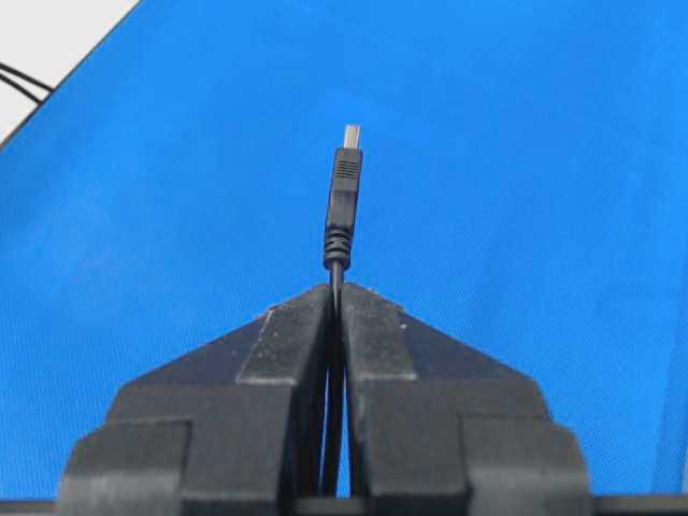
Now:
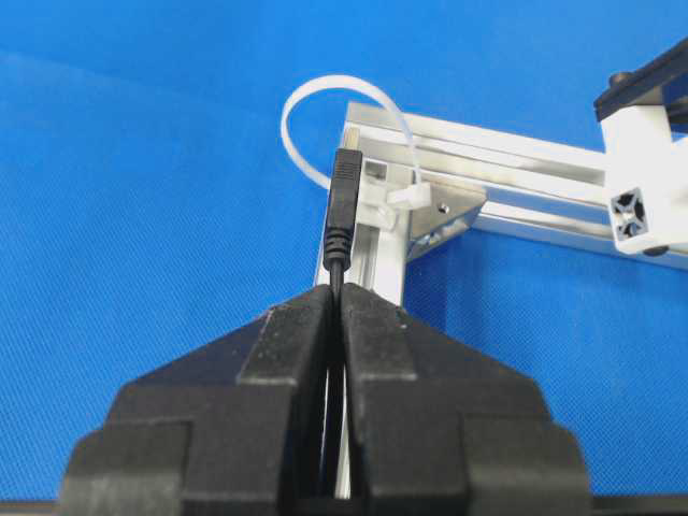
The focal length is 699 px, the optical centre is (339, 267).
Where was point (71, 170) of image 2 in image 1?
[488, 167]
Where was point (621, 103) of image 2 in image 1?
out of view
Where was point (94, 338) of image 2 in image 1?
[518, 316]
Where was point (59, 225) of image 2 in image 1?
[482, 213]
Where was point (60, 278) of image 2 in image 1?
[487, 259]
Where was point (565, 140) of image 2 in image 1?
out of view
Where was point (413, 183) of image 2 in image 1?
out of view
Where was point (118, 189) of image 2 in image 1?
[529, 190]
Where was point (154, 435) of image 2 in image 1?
on the gripper
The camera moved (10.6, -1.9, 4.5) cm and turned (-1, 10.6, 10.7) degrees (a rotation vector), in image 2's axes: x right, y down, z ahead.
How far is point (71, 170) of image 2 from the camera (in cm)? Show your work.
Match in image 1: (488, 167)
Lens distortion: small
With the camera's turn undone = (488, 167) rotated by (1, -10.6, -10.7) degrees = (336, 143)
Disparity in x = 336 - 71 = 265 px
Pixels from centre = 336 - 339 = -3 px
Depth = (focal length * move right - pixels from centre * move ahead) / disparity = (699 * 10.6 - (-3) * 4.5) / 265 = (7409.4 - (-13.5)) / 265 = 7422.9 / 265 = 28.0 cm
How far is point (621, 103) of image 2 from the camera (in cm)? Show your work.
Match in image 1: out of view, so can't triangulate
Depth by eye ≈ 15.1 cm
